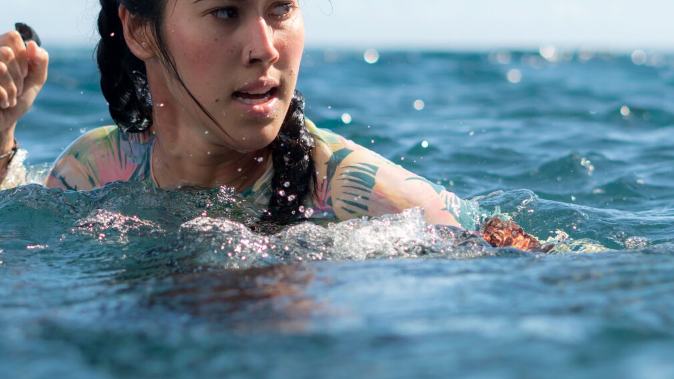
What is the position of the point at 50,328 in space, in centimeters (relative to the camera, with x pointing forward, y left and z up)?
(254, 71, -34)

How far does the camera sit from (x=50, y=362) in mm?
2286

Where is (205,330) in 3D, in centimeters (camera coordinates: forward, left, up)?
(248, 31, -34)

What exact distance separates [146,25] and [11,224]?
923 mm

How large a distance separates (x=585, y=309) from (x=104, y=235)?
1.82m

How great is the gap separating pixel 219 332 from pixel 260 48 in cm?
138

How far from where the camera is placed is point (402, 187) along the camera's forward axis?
149 inches

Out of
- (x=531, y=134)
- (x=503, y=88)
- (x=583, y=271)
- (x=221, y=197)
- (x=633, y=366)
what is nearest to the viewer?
(x=633, y=366)

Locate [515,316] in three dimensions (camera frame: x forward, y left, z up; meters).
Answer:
(2.54, -0.43, -0.30)

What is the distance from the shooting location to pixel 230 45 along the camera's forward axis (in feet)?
11.7

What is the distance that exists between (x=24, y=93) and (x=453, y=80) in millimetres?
11584

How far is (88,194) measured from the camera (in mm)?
4172

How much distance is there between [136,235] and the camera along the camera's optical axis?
3657mm

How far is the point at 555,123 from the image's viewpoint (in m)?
9.56

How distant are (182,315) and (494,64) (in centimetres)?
1848

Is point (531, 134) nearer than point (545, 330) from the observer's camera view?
No

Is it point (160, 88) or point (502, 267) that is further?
point (160, 88)

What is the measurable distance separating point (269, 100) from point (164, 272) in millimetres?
813

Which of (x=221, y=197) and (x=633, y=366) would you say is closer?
(x=633, y=366)

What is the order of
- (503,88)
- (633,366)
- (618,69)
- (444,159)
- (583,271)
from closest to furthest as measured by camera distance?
(633,366)
(583,271)
(444,159)
(503,88)
(618,69)

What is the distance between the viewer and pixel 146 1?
3.79m

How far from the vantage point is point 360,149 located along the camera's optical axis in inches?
155

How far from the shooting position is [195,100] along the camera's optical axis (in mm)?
3729
